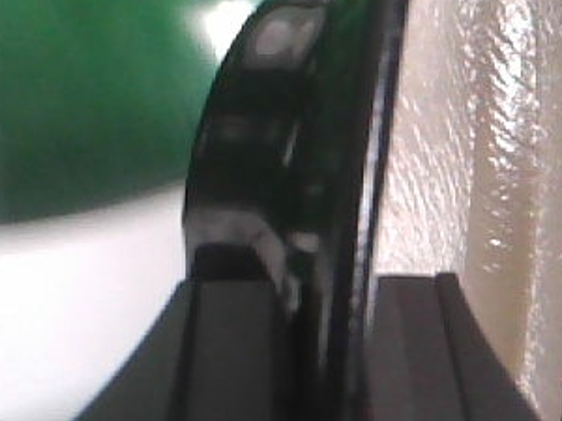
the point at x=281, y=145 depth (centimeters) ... 13.3
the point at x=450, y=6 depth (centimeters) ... 19.0
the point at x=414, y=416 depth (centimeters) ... 8.6
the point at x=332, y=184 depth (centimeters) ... 10.0
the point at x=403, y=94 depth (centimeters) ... 17.1
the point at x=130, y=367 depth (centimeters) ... 9.1
